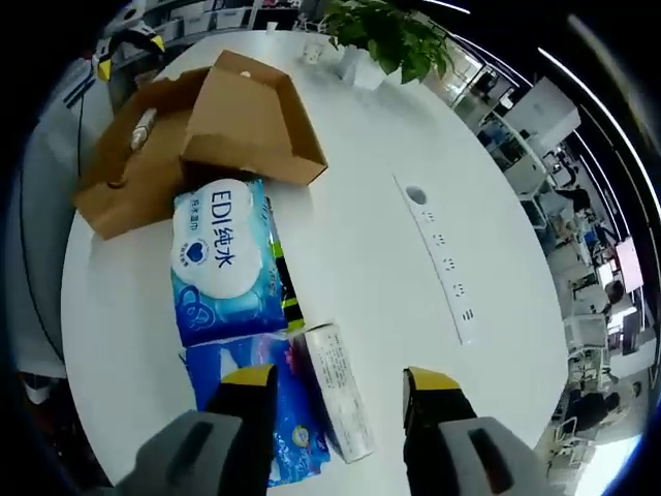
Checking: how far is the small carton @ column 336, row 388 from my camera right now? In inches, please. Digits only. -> 5.5
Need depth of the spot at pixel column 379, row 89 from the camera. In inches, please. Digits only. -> 20.3
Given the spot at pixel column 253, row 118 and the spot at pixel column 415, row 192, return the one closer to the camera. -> spot at pixel column 253, row 118
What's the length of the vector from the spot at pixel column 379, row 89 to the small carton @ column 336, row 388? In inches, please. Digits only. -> 30.0
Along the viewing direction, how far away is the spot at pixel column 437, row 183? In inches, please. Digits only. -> 15.0
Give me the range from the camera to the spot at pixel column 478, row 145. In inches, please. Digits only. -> 24.8
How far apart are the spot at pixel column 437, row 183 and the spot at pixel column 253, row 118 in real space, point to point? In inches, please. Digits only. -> 13.8
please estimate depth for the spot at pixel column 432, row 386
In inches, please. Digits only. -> 3.2
